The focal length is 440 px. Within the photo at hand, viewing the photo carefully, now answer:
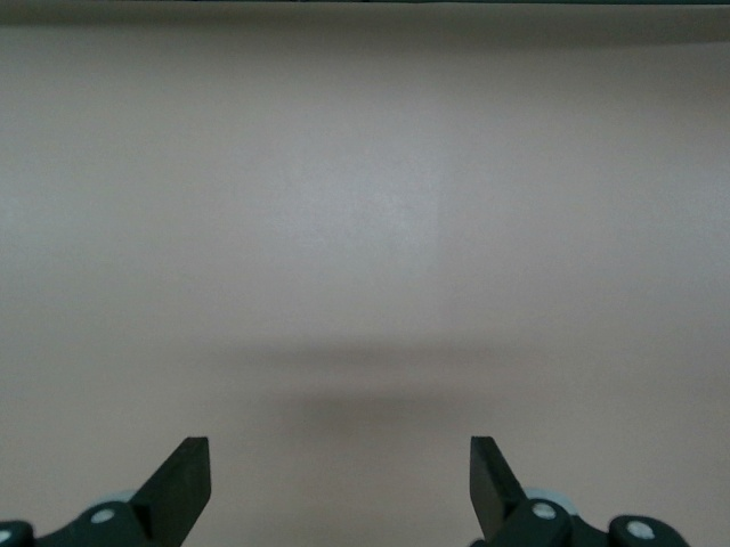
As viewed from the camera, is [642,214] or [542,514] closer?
[542,514]

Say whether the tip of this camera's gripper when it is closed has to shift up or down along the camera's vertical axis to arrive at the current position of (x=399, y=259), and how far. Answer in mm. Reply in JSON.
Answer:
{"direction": "up", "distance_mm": 86}

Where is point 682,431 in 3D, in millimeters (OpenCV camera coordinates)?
(406, 198, 566)

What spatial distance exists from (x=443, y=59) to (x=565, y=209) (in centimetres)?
24.1

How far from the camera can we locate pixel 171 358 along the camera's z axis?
0.57 meters

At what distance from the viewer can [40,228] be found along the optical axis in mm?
560

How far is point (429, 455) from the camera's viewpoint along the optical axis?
0.57 m

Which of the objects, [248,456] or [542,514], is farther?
[248,456]

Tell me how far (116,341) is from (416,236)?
408mm

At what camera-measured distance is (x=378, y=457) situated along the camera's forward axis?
0.57 metres

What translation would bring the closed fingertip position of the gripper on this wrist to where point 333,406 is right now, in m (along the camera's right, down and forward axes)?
(-0.035, 0.102, 0.403)

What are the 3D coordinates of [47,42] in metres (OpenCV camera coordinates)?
(-0.402, -0.295, 0.549)

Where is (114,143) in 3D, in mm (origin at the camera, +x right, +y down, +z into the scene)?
(-321, -172, 554)

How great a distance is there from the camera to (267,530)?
0.57m

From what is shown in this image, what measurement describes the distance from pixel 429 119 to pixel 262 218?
243mm

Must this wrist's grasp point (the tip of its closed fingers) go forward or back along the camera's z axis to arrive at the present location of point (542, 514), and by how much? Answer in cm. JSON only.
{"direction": "back", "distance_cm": 6.3}

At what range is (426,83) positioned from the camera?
0.55 m

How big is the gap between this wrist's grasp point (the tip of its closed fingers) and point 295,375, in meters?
0.41

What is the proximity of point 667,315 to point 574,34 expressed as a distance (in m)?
0.37

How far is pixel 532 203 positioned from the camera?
0.56 m

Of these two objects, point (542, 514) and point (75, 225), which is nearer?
point (542, 514)

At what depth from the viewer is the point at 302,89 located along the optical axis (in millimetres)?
550

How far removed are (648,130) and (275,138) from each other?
468 millimetres

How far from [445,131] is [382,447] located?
0.41 meters

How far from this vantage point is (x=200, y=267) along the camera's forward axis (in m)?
0.56
